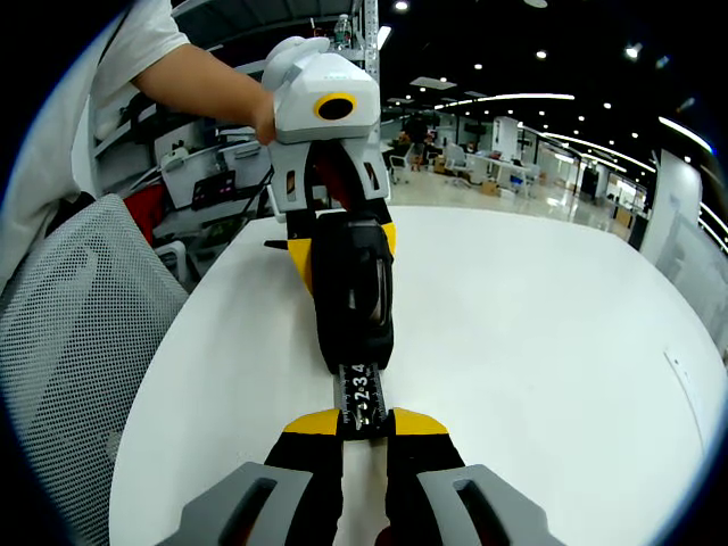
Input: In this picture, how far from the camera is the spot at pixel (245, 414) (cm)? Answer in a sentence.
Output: Seen from the camera, the spot at pixel (245, 414) lies at a depth of 12.2 cm.
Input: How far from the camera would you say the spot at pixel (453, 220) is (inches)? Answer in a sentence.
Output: The estimated depth of the spot at pixel (453, 220) from the camera is 16.2 in.
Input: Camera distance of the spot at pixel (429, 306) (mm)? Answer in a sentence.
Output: Along the camera's viewing axis, the spot at pixel (429, 306) is 211 mm out.
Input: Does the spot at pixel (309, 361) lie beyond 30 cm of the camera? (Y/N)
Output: N.
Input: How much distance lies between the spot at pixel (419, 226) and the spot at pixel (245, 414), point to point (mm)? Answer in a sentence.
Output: The actual distance between the spot at pixel (419, 226) and the spot at pixel (245, 414) is close to 352 mm.
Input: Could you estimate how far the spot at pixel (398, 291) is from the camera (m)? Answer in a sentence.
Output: The spot at pixel (398, 291) lies at roughly 0.231 m from the camera.
